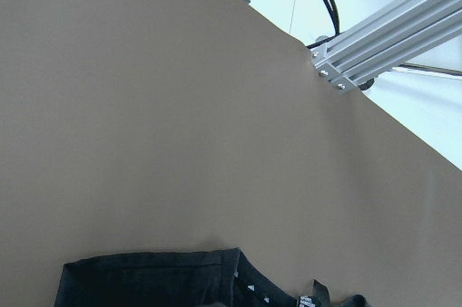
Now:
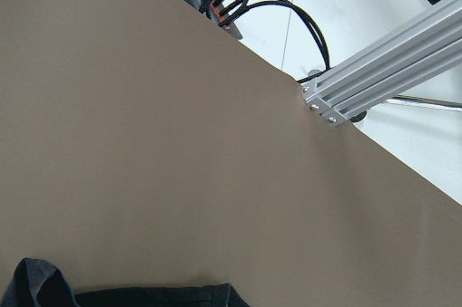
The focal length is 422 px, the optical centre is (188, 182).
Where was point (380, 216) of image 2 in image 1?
[386, 184]
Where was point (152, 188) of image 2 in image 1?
[163, 154]
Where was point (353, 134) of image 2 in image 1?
[361, 101]
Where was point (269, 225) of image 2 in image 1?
[277, 192]
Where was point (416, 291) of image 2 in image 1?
[418, 257]
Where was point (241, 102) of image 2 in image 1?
[250, 68]
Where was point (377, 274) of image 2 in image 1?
[381, 241]
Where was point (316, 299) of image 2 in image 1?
[322, 264]
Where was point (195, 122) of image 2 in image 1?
[204, 88]
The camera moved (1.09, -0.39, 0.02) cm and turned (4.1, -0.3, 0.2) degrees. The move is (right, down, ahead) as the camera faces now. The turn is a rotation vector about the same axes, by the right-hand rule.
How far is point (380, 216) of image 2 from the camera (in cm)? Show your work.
In image 1: (386, 184)
Lens distortion: small
Without the rotation = (386, 184) rotated by (-4.1, 0.3, -0.2) degrees = (389, 214)
Parallax in x = 389 - 380 = 9 px, too small to triangulate
Depth ~ 55.2 cm
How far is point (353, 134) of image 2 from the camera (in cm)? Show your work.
In image 1: (361, 101)
Lens distortion: small
Without the rotation = (361, 101) rotated by (-4.1, 0.3, -0.2) degrees = (361, 131)
Parallax in x = 361 - 353 = 8 px, too small to triangulate
Depth ~ 57.6 cm
